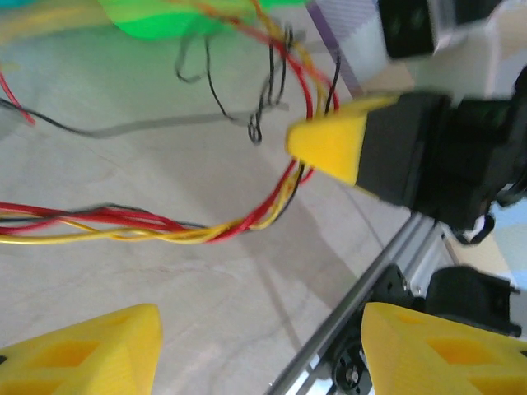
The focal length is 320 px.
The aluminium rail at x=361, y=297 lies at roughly 41.6 centimeters from the camera.
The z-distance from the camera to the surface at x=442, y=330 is 7.2 centimeters.
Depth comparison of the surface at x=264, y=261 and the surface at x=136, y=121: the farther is the surface at x=264, y=261.
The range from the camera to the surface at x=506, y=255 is 57.9 centimeters.
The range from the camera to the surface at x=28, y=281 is 21.1 centimeters.
